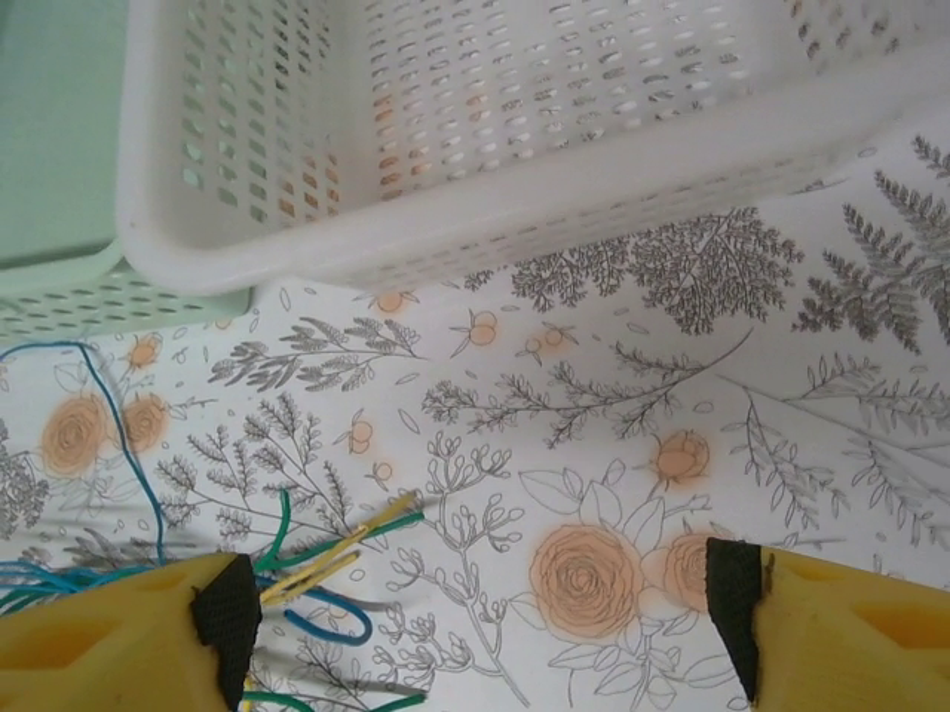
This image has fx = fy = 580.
Operator: Dragging the white basket @ <278, 117> to the right in the image: away from the centre or toward the centre?
[1] away from the centre [2] toward the centre
Robot: [2] toward the centre
Operator: Scanning sideways across the image, starting from which edge, right or left, would the white basket @ <278, 117> turn up later?
[1] right [2] left
Robot: [1] right
